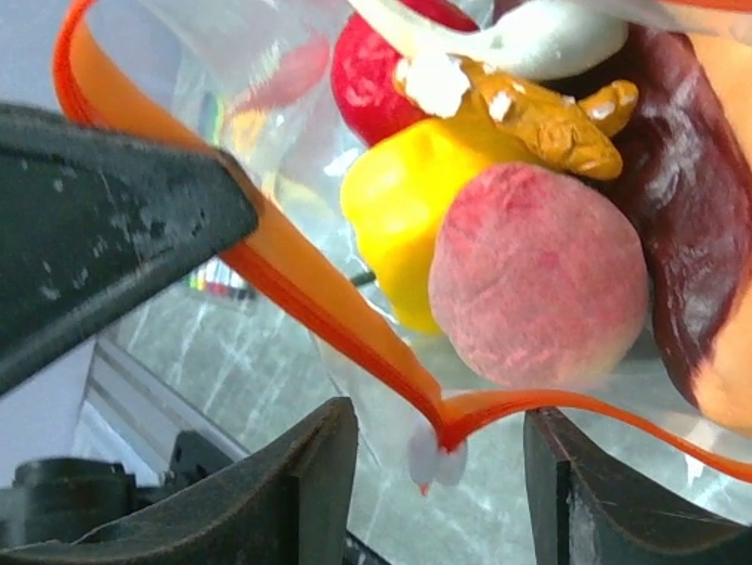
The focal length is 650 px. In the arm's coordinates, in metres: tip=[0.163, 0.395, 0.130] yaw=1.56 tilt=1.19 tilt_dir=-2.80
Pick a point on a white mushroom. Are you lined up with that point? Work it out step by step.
White mushroom: pixel (555, 37)
Where the gripper would land, going straight down: (661, 435)
Error right in the image ≈ -0.004 m
Error up in the image ≈ 0.135 m
Image right, in the arm's axes = (cos(yaw), sin(yaw)) = (cos(1.56), sin(1.56)) = (0.011, 1.000)
Image up, in the arm's axes = (-sin(yaw), cos(yaw)) = (-1.000, 0.011)
Move = error right × image right + error up × image up = -0.004 × (0.011, 1.000) + 0.135 × (-1.000, 0.011) = (-0.135, -0.003) m
Goal = tip + move = (0.163, 0.395) + (-0.135, -0.003) = (0.028, 0.392) m
Length of the move = √((-0.135)² + (-0.003)²) = 0.135 m
Lined up (within 0.02 m)? 0.135 ≥ 0.02, so no
